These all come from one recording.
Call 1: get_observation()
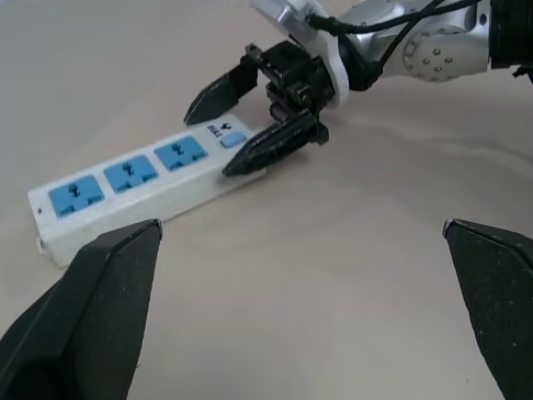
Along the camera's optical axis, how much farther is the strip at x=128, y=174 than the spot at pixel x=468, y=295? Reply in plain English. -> In this image, the strip at x=128, y=174 is behind the spot at pixel x=468, y=295 by roughly 24 cm.
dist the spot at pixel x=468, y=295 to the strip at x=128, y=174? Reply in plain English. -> A straight line from the spot at pixel x=468, y=295 to the strip at x=128, y=174 would be 29 cm long.
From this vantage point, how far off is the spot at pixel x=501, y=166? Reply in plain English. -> The camera's distance to the spot at pixel x=501, y=166 comes out to 36 cm.
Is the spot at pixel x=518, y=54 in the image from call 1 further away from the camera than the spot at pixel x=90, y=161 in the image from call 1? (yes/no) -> no
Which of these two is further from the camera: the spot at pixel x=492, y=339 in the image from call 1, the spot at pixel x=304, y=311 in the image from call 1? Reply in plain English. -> Of the spot at pixel x=492, y=339 in the image from call 1 and the spot at pixel x=304, y=311 in the image from call 1, the one farther from the camera is the spot at pixel x=304, y=311 in the image from call 1.
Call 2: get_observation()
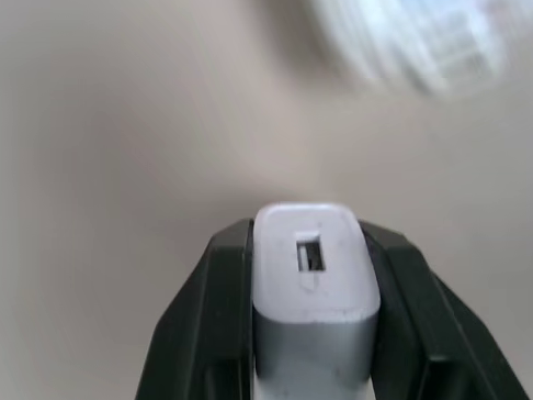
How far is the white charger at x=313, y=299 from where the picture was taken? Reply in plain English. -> The range from the camera to the white charger at x=313, y=299 is 7 cm.
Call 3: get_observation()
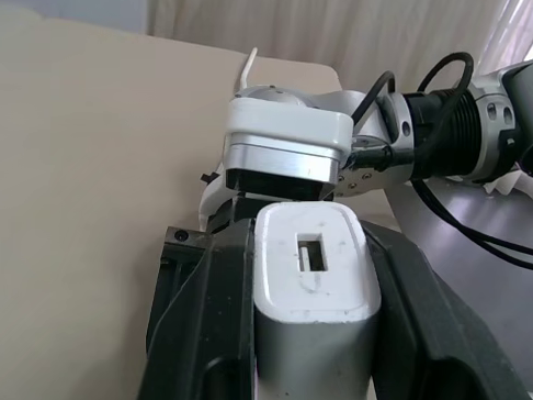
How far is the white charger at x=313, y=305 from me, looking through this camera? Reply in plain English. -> The picture puts the white charger at x=313, y=305 at a depth of 7 cm.
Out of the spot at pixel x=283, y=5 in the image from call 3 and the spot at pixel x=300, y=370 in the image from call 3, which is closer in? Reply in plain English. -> The nearer to the camera, of the spot at pixel x=283, y=5 in the image from call 3 and the spot at pixel x=300, y=370 in the image from call 3, is the spot at pixel x=300, y=370 in the image from call 3.
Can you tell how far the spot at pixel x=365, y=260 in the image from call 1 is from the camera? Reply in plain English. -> Seen from the camera, the spot at pixel x=365, y=260 in the image from call 1 lies at a depth of 30 cm.
